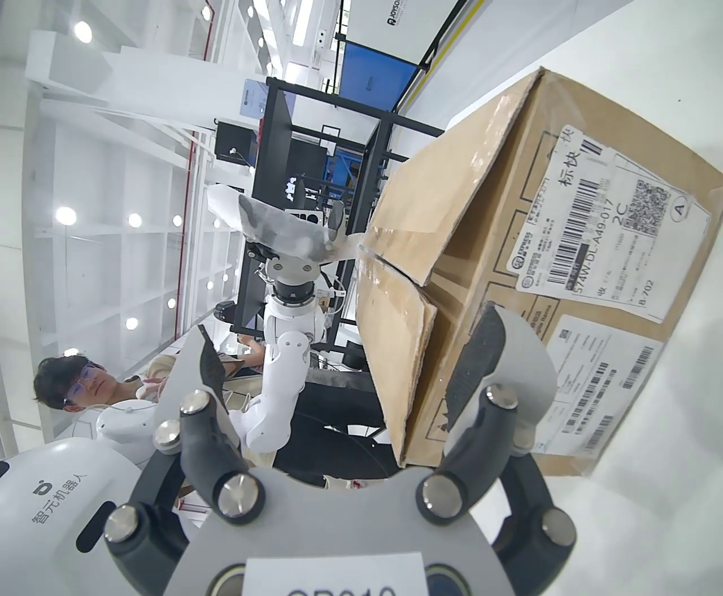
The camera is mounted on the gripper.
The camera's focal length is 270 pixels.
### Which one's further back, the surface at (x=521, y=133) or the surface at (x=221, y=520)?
The surface at (x=521, y=133) is more distant.

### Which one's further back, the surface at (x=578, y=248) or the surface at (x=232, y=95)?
The surface at (x=232, y=95) is more distant.

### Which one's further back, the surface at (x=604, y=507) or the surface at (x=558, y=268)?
The surface at (x=604, y=507) is more distant.

